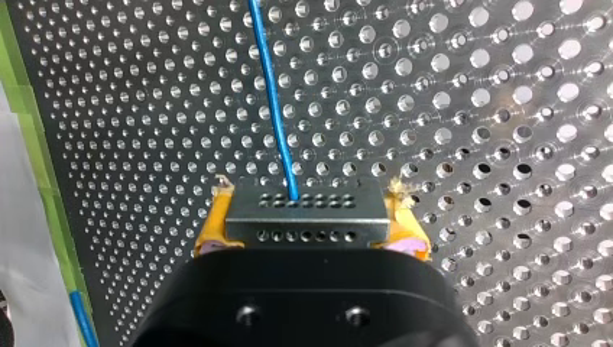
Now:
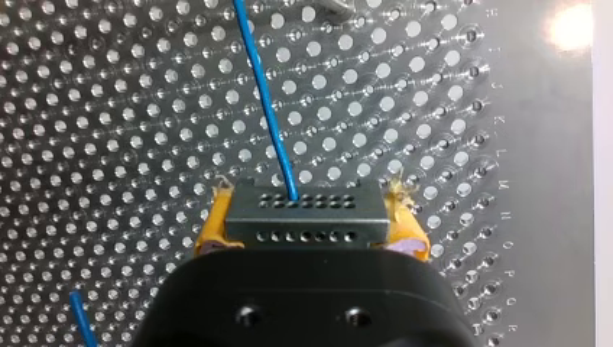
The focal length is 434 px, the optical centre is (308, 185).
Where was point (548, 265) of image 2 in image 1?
out of view
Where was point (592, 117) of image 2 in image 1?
out of view
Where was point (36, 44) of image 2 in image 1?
out of view
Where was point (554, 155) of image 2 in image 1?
out of view
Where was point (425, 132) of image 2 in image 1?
out of view
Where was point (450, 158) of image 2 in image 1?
out of view
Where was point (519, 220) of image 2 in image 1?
out of view
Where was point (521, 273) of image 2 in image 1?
out of view
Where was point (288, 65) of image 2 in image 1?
out of view
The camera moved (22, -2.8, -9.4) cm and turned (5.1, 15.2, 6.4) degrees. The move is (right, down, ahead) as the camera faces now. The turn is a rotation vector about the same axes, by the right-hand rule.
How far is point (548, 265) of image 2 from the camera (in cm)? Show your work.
Same point in image 1: out of view, so can't triangulate
Estimated depth ≈ 30.8 cm
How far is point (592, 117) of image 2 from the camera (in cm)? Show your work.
Same point in image 1: out of view, so can't triangulate
Estimated depth ≈ 27.4 cm
